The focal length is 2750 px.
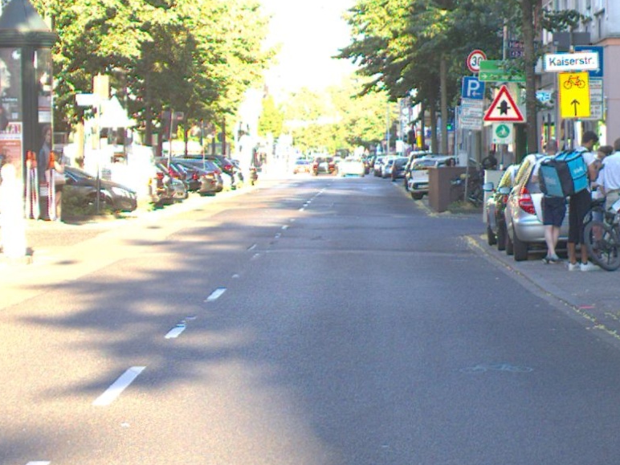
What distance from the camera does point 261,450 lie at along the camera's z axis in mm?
13895

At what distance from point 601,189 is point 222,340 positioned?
14731mm

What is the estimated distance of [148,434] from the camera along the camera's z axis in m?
14.7

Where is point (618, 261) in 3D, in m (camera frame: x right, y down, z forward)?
(4.08, 0.38, 36.24)

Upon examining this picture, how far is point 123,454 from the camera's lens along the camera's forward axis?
45.3ft

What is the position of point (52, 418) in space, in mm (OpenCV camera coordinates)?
(-1462, 1047, 15716)

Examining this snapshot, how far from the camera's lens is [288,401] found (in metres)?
16.5

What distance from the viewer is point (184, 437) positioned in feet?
48.5

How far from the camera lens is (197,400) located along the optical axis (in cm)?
1666

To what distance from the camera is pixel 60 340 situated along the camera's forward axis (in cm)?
2236

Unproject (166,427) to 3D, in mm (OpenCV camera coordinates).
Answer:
(-783, 1061, 15119)

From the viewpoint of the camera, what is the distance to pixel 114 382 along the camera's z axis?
1800cm

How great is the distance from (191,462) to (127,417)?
2299 mm

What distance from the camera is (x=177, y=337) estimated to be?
2236cm
